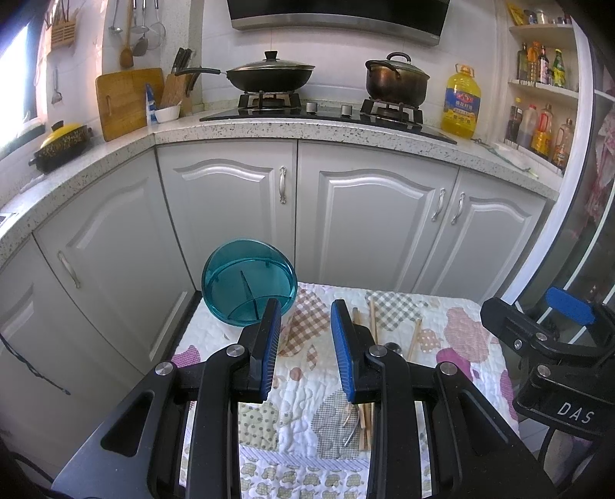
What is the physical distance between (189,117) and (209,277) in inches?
30.68

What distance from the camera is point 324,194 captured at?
2.104ft

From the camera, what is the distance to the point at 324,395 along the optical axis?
0.946ft

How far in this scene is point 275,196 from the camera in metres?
0.66

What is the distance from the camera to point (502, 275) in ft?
2.40

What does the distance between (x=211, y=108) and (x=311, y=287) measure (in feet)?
3.54

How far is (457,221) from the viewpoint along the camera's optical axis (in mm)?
627

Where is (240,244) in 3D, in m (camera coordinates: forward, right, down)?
(0.323, -0.088, -0.010)

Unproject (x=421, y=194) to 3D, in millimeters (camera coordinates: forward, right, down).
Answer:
(597, 330, -159)

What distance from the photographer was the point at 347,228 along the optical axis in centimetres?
70.2

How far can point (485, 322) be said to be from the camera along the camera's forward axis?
10.3 centimetres

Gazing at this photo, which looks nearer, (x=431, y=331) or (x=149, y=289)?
(x=431, y=331)

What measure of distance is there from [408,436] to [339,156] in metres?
0.60

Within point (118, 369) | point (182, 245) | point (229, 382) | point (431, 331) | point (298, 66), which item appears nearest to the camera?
point (229, 382)

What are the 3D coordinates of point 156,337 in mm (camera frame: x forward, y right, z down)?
(707, -544, 318)

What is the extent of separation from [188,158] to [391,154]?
0.57 m

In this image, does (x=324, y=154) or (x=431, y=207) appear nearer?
(x=324, y=154)

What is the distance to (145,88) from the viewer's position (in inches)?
25.95

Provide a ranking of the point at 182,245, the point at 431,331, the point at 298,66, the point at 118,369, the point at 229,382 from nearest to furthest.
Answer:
1. the point at 229,382
2. the point at 431,331
3. the point at 118,369
4. the point at 298,66
5. the point at 182,245

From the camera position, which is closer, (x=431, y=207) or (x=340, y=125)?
(x=340, y=125)

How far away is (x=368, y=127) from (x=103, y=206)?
700 millimetres

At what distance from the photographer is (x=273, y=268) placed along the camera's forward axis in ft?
1.09

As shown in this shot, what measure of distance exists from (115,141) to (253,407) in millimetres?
874
